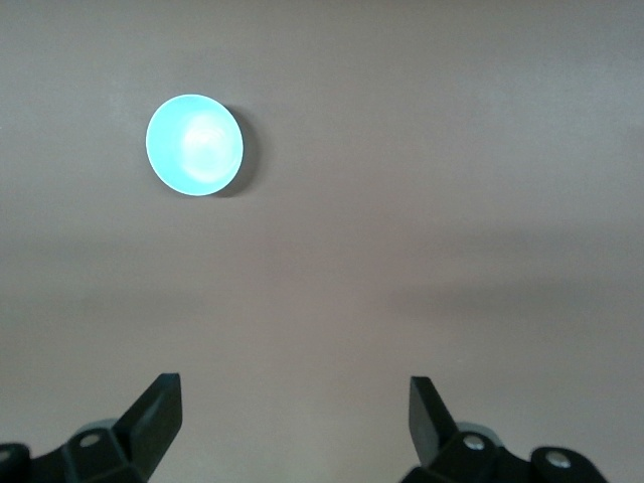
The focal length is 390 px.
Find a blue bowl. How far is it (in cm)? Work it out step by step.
Pixel: (193, 138)
Opposite edges: (194, 95), (194, 195)
Size in the image = 195 - 95 = 100 px
Physical size: about 12.3 cm
Depth = focal length * physical size / size in the image = 390 * 12.3 / 100 = 48.0 cm
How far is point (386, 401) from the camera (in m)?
0.582
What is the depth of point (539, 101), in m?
0.487
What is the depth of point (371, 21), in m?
0.477
